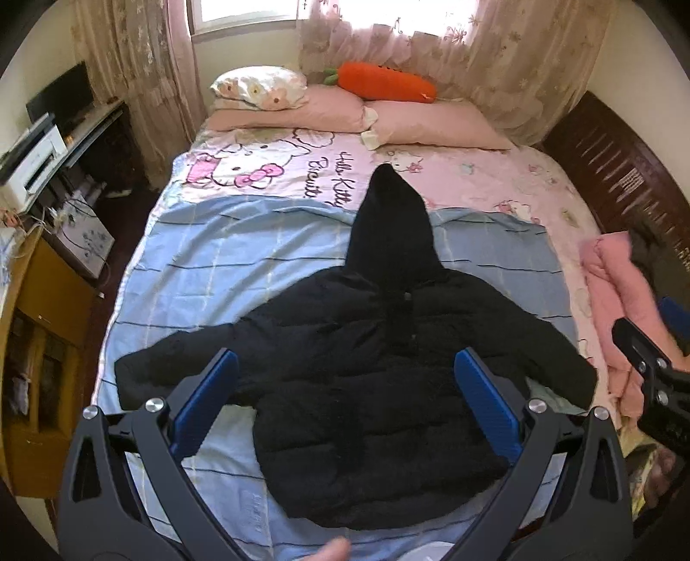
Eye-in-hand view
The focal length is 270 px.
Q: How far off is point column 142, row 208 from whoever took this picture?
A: ~1243 mm
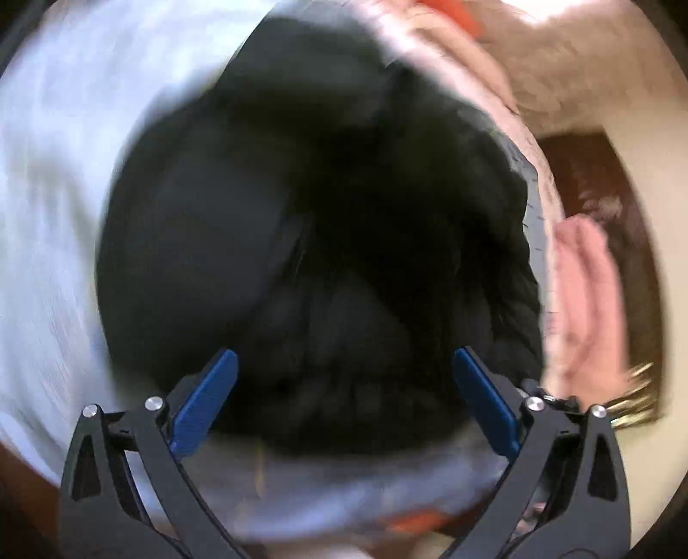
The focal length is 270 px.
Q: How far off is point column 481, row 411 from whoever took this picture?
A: ~80 mm
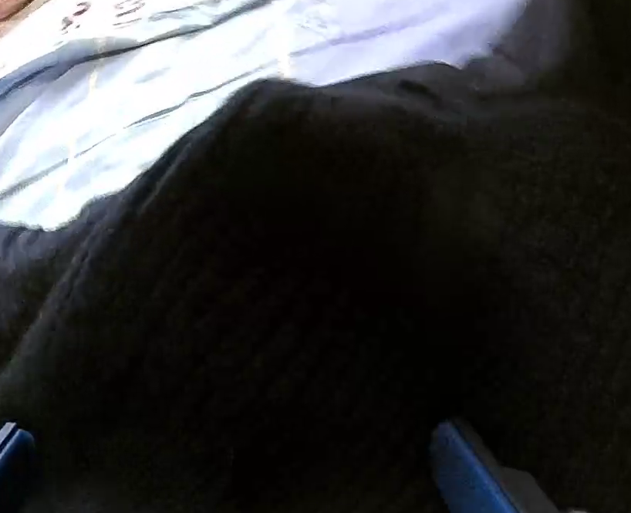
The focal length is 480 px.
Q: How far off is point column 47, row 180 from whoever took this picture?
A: ~275 mm
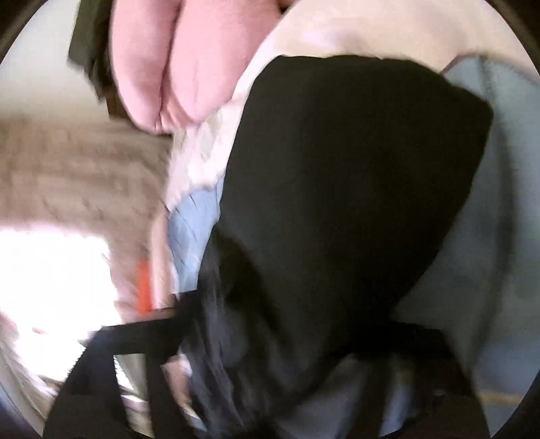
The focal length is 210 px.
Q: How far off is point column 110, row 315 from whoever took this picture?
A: ~1016 mm
